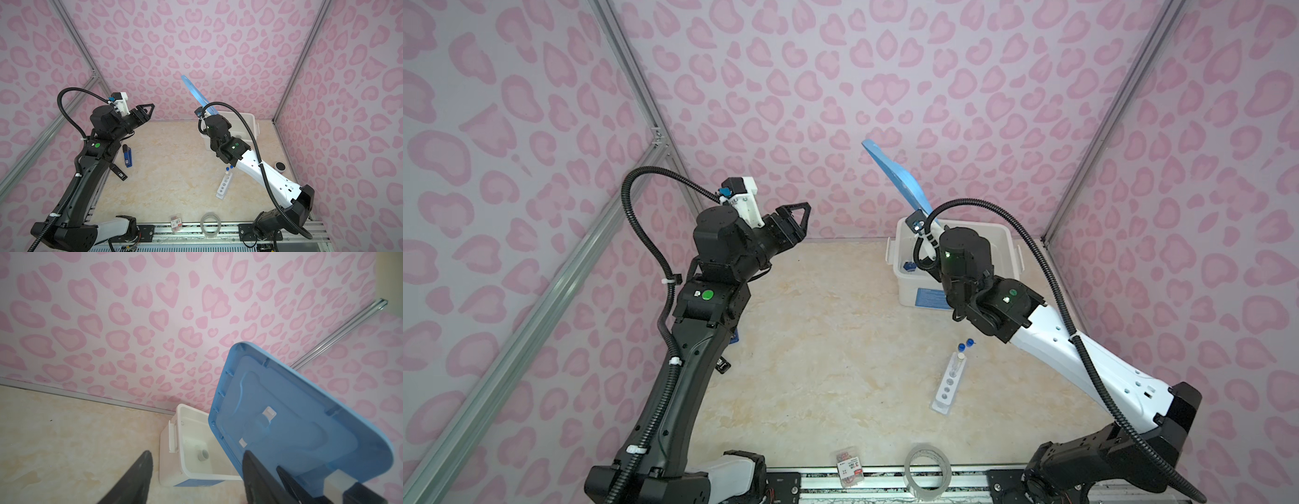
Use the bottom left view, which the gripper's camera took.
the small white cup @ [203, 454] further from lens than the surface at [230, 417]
Yes.
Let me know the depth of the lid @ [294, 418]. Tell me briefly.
The lid @ [294, 418] lies at roughly 23.0 centimeters from the camera.
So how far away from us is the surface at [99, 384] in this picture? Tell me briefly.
The camera is separated from the surface at [99, 384] by 52.0 centimeters.
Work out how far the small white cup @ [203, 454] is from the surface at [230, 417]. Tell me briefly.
The distance separating the small white cup @ [203, 454] and the surface at [230, 417] is roughly 37.7 centimeters.
